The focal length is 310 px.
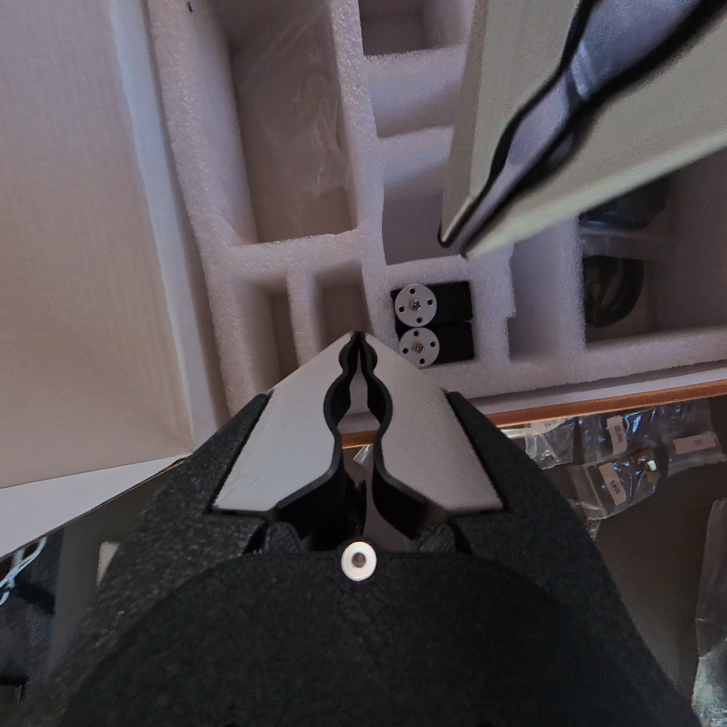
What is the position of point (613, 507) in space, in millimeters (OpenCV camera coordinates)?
(181, 104, 221)

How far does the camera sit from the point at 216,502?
0.064m

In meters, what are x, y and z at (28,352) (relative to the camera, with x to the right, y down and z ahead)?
(-0.132, -0.004, 0.120)

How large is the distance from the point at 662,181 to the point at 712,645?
33.6 centimetres

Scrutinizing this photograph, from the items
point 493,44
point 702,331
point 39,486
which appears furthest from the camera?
point 702,331

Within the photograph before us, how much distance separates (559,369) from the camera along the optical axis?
0.149 m

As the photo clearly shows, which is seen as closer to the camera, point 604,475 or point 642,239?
point 642,239

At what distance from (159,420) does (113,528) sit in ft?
0.532

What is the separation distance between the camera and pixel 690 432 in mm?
218

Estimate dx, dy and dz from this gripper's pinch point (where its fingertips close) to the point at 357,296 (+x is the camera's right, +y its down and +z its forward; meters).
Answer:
(-0.004, -0.027, 0.034)

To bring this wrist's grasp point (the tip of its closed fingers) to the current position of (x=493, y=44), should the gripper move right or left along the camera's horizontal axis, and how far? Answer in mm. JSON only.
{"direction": "right", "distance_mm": 28}

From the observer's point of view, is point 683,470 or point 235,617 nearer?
point 235,617

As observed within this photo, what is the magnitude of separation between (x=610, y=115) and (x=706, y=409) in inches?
10.21

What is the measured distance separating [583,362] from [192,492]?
0.169 metres

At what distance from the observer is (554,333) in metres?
0.149

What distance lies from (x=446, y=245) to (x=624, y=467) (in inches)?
8.85

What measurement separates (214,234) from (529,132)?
15.3 cm

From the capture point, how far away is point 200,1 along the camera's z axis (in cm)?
14.8

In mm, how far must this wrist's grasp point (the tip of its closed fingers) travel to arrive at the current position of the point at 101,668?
130

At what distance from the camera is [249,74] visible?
184 mm

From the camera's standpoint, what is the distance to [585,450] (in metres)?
0.218

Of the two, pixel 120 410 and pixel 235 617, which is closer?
pixel 235 617

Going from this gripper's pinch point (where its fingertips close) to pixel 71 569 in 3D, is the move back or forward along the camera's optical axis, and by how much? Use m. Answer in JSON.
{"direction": "forward", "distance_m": 0.069}

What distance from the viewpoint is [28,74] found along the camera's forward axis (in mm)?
116

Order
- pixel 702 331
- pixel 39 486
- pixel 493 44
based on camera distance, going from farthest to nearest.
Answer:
1. pixel 702 331
2. pixel 39 486
3. pixel 493 44

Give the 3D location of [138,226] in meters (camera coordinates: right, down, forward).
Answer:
(-0.091, -0.056, 0.124)

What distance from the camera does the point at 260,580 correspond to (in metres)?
0.049
